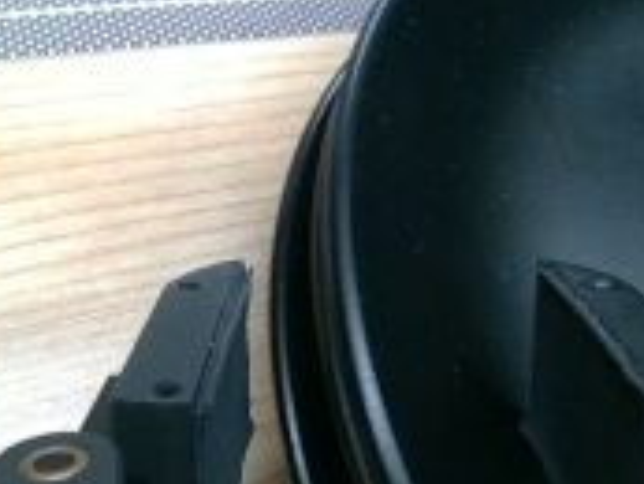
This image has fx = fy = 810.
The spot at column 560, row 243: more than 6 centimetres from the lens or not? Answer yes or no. yes
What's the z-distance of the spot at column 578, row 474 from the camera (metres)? 0.085
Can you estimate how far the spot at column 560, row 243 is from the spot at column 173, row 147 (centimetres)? 7.8
